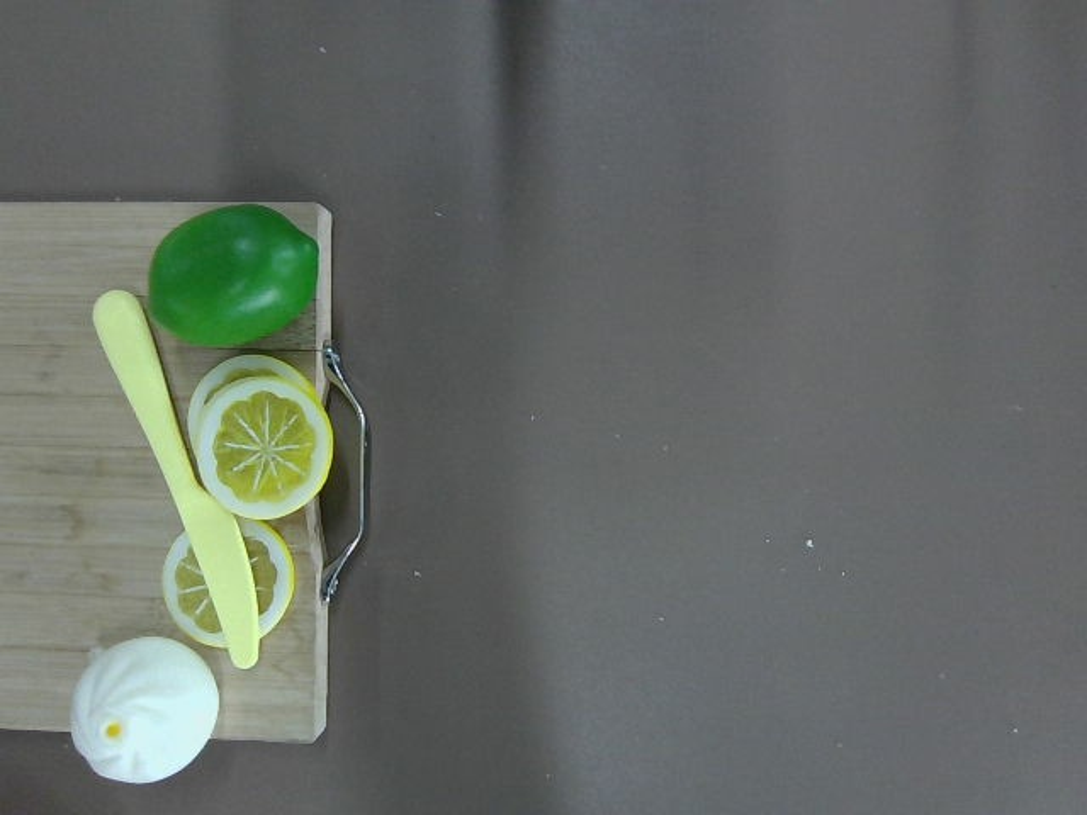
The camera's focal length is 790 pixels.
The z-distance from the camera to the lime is 11.8 in.
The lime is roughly 2.5 in across.
